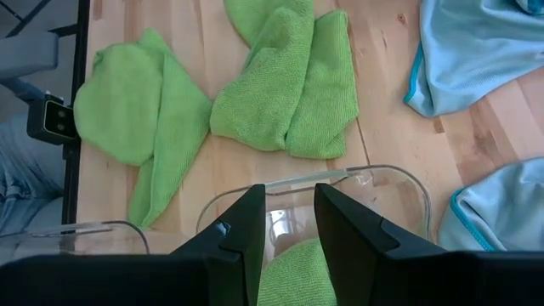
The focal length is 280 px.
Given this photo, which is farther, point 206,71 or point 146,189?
point 206,71

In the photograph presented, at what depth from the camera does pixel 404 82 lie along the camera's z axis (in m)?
0.321

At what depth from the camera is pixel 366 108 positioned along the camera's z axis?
0.321m

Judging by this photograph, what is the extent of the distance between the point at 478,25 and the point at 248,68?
257mm

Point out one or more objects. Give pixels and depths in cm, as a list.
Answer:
- green towel (293, 280): 22.7 cm

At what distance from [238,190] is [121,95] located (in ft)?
0.627

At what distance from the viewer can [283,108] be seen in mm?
300

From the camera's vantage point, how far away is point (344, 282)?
0.079 metres

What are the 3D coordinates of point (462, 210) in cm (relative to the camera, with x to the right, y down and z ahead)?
(18.0, 5.4, 25.5)

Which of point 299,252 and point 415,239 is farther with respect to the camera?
point 299,252

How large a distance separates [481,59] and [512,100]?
55 millimetres

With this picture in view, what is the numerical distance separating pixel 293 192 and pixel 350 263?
0.775 ft

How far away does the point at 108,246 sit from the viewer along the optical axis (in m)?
0.333

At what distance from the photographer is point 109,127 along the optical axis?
1.107 feet

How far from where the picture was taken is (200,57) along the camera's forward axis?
0.380 meters

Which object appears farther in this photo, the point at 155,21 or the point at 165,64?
the point at 155,21

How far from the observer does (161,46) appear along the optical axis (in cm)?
36.8

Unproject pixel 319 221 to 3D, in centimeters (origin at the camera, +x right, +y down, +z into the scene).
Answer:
(1.8, 2.5, 10.1)
